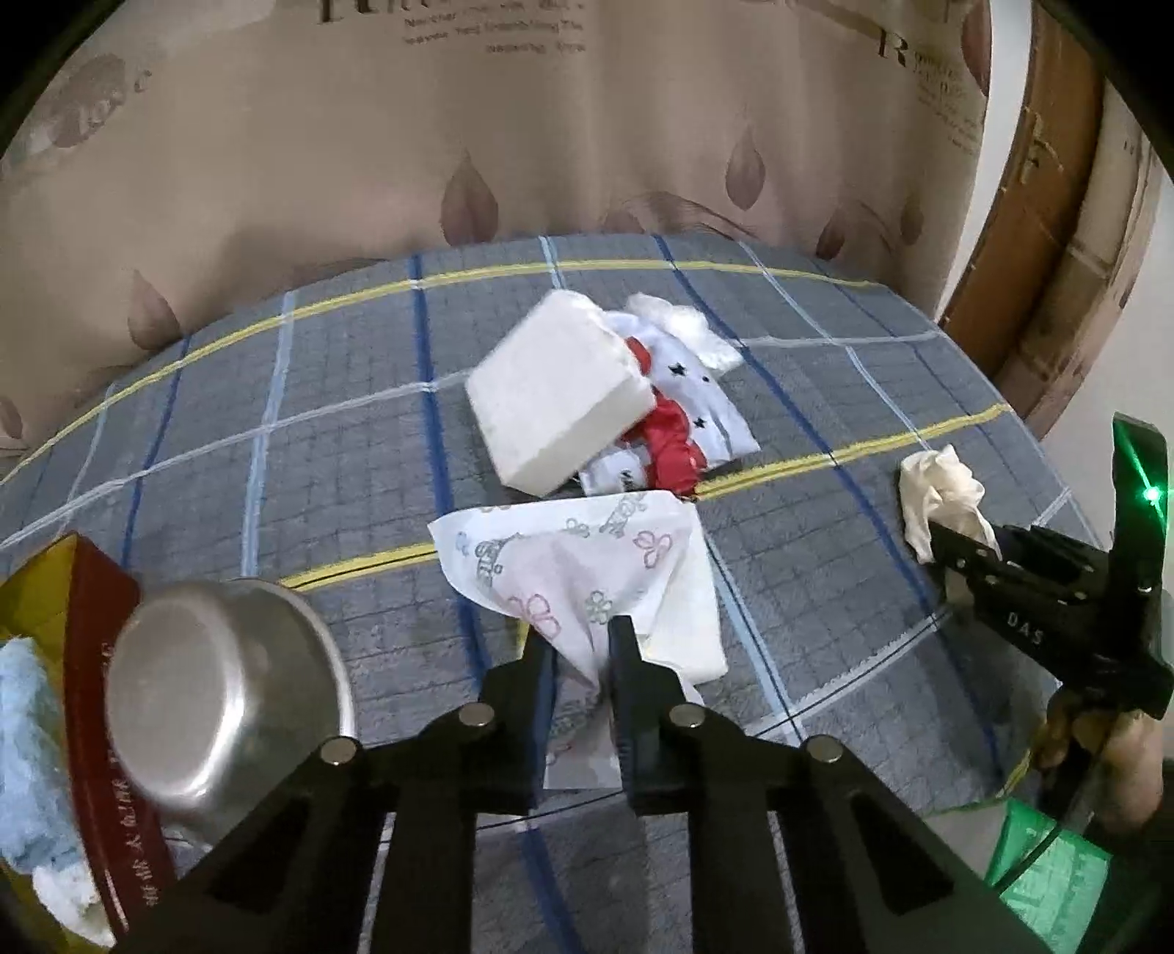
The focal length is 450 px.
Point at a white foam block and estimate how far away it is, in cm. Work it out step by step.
Position in the image: (560, 385)
Opposite edges: (486, 445), (618, 336)
Apparent span = sqrt((618 - 486)**2 + (445 - 336)**2) = 171 px
Physical span ~ 7.2 cm
Depth = focal length * physical span / apparent span = 450 * 7.2 / 171 = 18.9 cm
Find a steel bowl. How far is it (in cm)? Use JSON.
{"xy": [226, 680], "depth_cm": 10.3}
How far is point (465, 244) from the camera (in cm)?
31.8
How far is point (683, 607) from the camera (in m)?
0.148
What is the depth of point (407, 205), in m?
0.273
